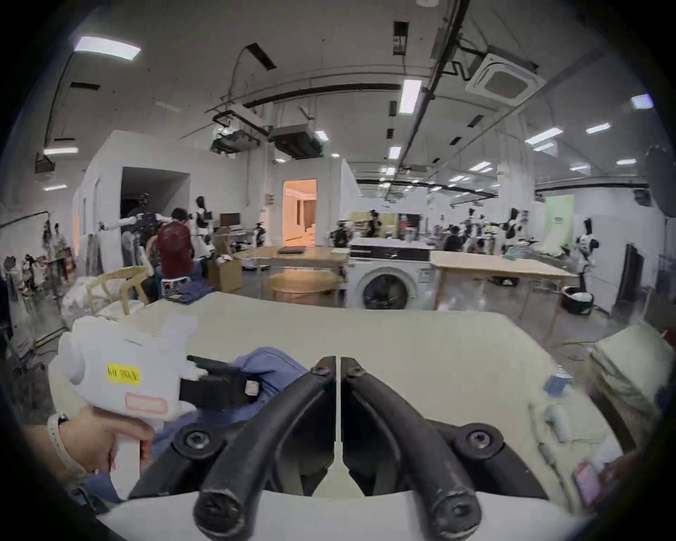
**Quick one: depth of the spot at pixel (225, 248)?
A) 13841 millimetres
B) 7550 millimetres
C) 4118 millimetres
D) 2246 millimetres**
C

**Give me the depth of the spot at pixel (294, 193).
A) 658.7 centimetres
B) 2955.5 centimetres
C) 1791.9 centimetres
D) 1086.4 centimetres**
A

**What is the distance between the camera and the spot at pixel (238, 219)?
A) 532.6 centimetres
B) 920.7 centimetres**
A

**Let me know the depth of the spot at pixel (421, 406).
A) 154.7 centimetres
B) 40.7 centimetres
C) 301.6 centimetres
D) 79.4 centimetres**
B

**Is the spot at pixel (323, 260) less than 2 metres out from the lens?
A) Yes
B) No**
A

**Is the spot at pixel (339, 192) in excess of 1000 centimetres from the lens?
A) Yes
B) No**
B

